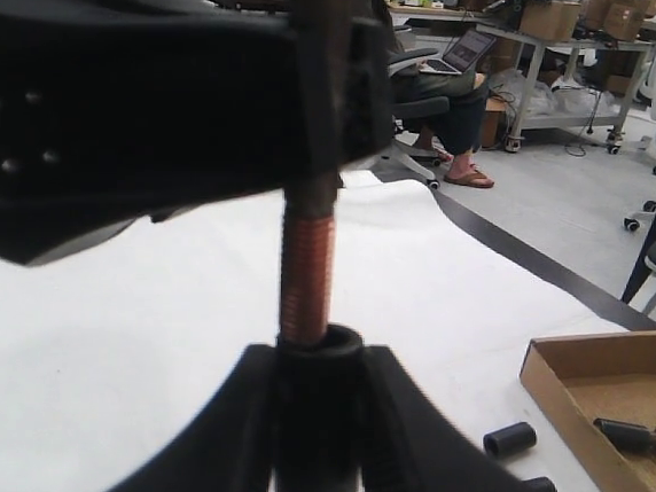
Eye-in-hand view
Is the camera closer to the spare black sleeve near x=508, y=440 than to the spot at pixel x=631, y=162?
yes
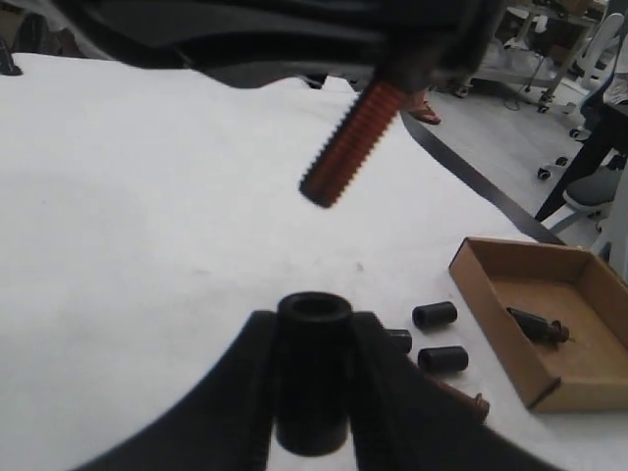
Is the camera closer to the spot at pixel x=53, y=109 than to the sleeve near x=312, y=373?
no
